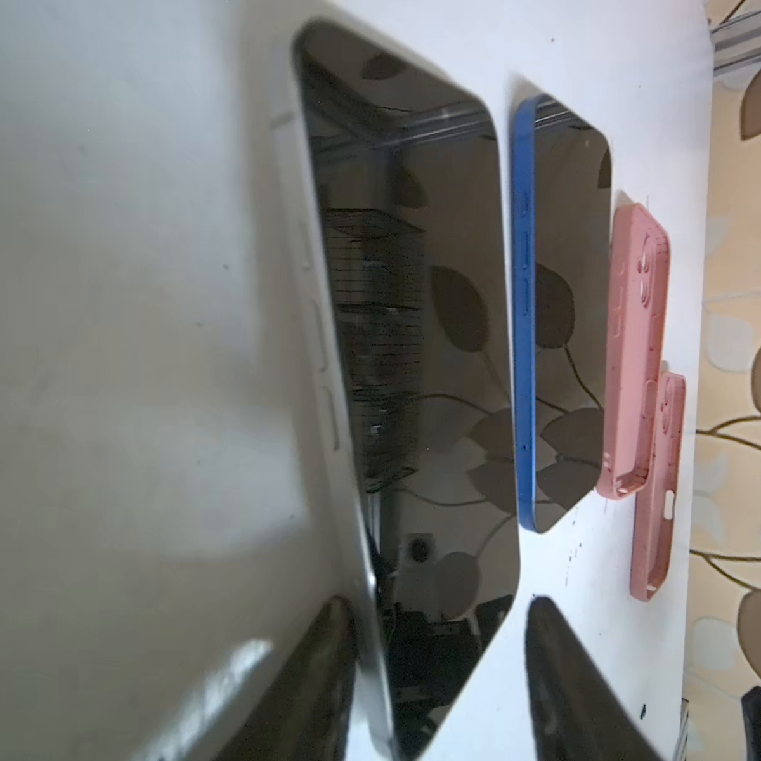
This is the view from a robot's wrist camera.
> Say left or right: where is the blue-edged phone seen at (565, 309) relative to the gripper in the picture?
right
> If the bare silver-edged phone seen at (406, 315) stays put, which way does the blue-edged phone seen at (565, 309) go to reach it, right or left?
left
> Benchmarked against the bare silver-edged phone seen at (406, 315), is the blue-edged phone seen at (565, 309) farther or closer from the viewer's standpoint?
farther
